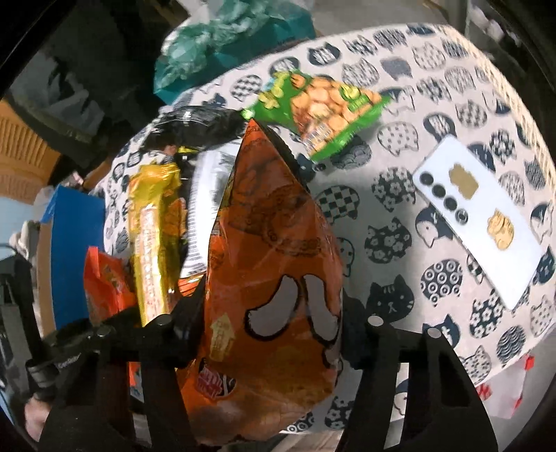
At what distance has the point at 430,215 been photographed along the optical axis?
13.9 centimetres

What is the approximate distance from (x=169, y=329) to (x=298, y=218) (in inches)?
2.60

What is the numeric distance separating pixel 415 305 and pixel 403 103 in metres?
0.188

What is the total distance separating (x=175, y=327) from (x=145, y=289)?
4.23 inches

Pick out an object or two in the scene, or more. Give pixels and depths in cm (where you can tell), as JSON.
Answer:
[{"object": "green packet", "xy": [323, 111], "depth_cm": 13.1}, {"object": "orange snack bag", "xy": [274, 264], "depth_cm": 7.5}, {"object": "black packet", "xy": [195, 125], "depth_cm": 17.3}, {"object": "silver-white packet", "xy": [208, 194], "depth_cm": 15.2}, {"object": "white phone", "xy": [479, 222]}, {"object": "teal plastic bag", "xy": [236, 45], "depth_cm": 27.3}]

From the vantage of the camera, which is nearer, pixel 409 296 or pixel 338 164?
pixel 409 296

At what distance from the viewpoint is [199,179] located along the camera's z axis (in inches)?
6.42

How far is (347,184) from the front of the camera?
175 mm

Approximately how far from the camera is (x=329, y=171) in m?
0.183

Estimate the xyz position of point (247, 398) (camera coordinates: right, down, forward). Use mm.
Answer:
(-8, 67, 63)

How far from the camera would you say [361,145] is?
175 millimetres

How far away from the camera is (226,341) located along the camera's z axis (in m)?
0.069

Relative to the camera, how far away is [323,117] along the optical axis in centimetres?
13.2

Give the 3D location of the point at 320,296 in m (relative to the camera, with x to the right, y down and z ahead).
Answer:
(0.019, 0.026, 0.075)

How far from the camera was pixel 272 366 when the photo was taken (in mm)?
68

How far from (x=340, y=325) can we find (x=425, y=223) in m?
0.124

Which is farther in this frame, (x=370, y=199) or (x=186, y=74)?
(x=186, y=74)

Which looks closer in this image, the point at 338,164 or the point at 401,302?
the point at 401,302
